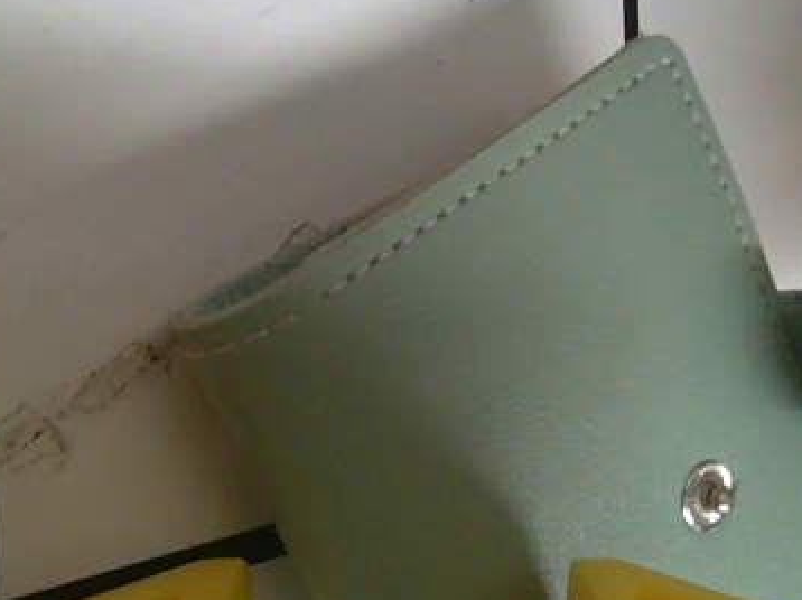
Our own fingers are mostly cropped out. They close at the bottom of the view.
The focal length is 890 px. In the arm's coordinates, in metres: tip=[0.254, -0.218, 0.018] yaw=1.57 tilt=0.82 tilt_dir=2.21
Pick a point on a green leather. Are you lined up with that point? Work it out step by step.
Green leather: at (478, 381)
Where the gripper would land, going straight down: (410, 598)
Offset right in the picture ~ 0.004 m
Offset up in the picture ~ 0.023 m
Picture right, in the arm's axes = (cos(yaw), sin(yaw)) = (cos(1.57), sin(1.57)) = (0.001, 1.000)
Picture up, in the arm's axes = (-sin(yaw), cos(yaw)) = (-1.000, 0.001)
Move = offset right * picture right + offset up * picture up = 0.004 * (0.001, 1.000) + 0.023 * (-1.000, 0.001) = (-0.023, 0.004) m
Goal = tip + move = (0.254, -0.218) + (-0.023, 0.004) = (0.231, -0.214) m
Distance to move = sqrt((-0.023)**2 + 0.004**2) = 0.023 m
Lined up (within 0.02 m)? 0.023 >= 0.02, so no
